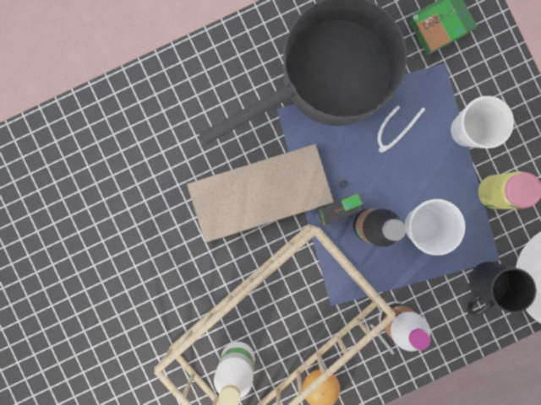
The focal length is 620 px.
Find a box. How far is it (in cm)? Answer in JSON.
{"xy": [441, 24], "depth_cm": 109.4}
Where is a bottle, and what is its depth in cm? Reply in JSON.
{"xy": [234, 373], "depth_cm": 95.0}
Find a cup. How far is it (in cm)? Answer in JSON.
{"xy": [435, 227], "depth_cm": 111.5}
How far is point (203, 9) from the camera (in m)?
1.815
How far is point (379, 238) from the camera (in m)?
0.949
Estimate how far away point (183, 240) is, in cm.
112.0
